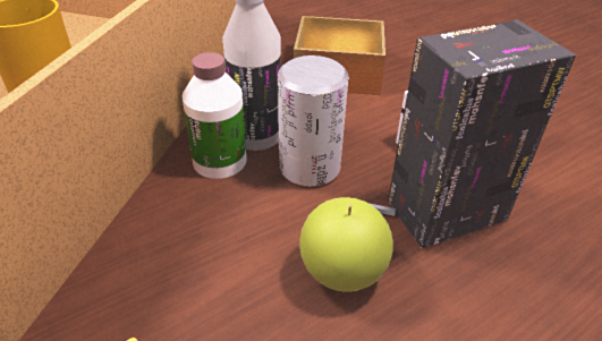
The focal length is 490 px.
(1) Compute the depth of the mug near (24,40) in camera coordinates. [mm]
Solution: Approximately 552 mm.
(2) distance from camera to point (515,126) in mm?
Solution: 384 mm, roughly.
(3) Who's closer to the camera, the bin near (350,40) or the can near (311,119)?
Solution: Looks like the can.
